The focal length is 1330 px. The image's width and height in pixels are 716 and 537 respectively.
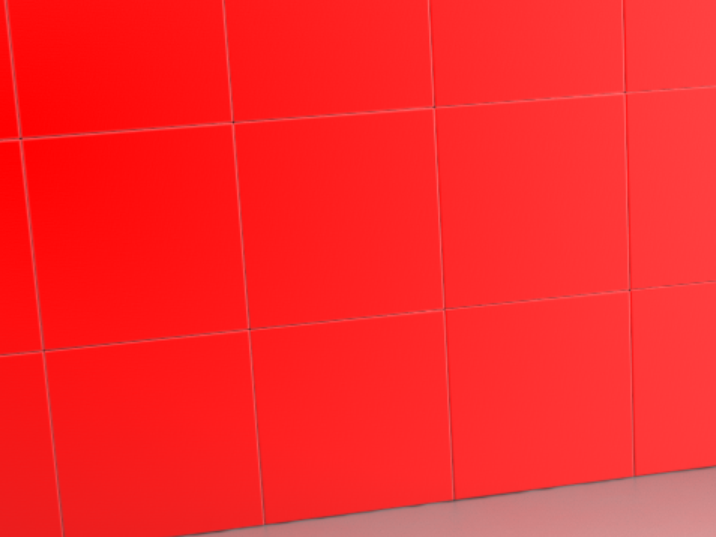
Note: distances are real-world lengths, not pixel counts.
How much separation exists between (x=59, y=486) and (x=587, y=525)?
127cm

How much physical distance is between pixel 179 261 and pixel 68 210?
0.95ft

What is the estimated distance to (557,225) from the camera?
11.2ft

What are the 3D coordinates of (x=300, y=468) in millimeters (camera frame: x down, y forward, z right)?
(502, 3311, -143)

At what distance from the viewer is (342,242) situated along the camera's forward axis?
328 cm

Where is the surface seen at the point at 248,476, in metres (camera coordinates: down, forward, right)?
(0.52, 3.28, -0.27)

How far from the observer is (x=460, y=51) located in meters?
3.31

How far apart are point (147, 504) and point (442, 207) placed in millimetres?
1034

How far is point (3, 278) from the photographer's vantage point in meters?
3.08

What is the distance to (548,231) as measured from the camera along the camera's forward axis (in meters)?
3.42

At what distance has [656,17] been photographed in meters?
3.44

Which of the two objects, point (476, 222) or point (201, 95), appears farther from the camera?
point (476, 222)

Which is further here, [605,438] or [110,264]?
[605,438]

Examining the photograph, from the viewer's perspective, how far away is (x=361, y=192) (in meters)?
3.28

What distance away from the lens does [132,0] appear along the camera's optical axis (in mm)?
3100

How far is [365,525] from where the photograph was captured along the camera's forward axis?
326cm

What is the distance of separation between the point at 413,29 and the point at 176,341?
3.10 feet

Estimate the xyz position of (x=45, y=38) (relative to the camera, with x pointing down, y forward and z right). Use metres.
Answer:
(-0.53, 3.06, -0.72)

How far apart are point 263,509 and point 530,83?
1.25 m

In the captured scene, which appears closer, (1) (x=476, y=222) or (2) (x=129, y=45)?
(2) (x=129, y=45)

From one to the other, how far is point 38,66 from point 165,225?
0.47 m
